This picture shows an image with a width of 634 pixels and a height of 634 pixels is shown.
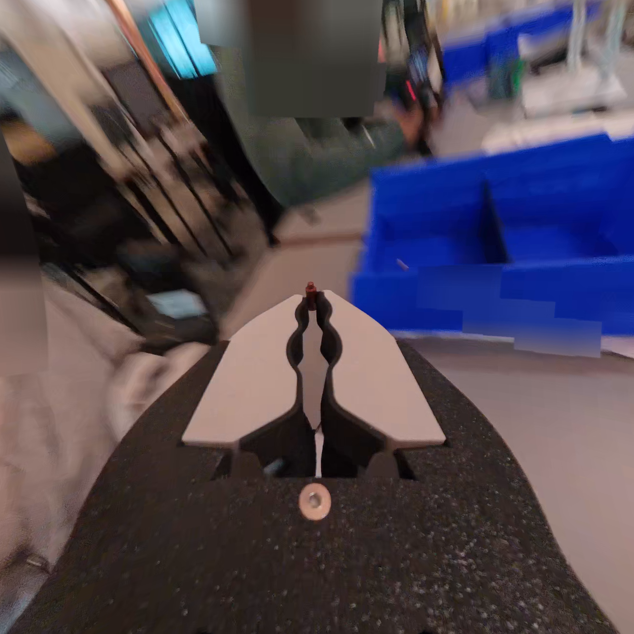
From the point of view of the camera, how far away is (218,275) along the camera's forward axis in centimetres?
190.0

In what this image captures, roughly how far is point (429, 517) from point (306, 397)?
0.259 m

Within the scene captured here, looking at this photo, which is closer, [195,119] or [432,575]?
[432,575]

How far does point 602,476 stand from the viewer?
18.7 cm

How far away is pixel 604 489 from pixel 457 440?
219 mm

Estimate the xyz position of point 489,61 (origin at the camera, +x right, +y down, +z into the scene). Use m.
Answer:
(0.587, -0.878, 0.915)

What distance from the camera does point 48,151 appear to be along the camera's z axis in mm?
1486

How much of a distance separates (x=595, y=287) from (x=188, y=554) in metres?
0.284

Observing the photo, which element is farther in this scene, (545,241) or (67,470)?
(545,241)

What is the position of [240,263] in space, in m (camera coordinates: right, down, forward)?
(-0.568, -0.394, 1.934)

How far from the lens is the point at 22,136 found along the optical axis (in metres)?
1.650

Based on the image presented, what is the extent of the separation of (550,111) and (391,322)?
2.275 ft

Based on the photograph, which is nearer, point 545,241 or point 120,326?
point 545,241

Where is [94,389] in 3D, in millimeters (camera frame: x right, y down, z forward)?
(-281, 90, 333)

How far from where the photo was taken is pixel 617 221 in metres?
0.309

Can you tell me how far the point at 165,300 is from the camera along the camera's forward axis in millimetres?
274

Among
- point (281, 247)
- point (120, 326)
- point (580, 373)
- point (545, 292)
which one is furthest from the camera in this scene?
point (281, 247)

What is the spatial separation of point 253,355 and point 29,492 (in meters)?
0.319

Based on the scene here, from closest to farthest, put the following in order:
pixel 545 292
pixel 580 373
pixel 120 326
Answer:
pixel 545 292
pixel 580 373
pixel 120 326

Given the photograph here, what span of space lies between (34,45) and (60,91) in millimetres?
543

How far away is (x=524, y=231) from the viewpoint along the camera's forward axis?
0.365m

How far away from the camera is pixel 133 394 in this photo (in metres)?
0.201

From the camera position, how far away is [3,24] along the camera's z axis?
2253 millimetres
